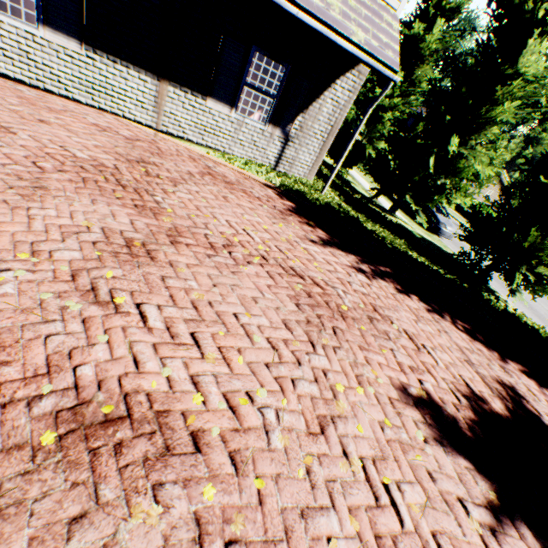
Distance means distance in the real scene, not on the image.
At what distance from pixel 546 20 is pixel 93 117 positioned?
14.0m

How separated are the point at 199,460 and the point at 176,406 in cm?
44

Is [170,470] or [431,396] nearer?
[170,470]

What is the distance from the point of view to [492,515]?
2674 millimetres

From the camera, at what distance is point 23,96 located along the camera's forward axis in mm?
5605

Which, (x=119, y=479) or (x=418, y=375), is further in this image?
(x=418, y=375)

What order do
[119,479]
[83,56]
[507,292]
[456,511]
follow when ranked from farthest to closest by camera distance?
[507,292], [83,56], [456,511], [119,479]

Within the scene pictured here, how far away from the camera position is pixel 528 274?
839 cm

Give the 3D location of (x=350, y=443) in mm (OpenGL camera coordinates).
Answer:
(727, -1604, -2600)

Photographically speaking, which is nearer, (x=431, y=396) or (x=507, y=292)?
(x=431, y=396)

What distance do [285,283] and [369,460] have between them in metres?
2.33

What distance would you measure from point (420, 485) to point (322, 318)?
6.45 ft

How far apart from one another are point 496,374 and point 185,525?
17.1 ft

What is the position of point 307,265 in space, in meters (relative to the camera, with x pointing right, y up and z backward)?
(0.59, 0.16, -4.77)

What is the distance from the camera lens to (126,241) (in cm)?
353

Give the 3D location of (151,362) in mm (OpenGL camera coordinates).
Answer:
(-1090, -786, -2430)

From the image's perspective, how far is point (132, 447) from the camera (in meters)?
1.92

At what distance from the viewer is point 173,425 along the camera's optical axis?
83.4 inches

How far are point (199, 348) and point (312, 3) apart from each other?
22.0 ft

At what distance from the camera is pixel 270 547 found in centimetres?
181

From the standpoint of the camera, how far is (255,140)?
310 inches

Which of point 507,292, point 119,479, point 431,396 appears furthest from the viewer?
point 507,292

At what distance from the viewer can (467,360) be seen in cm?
458
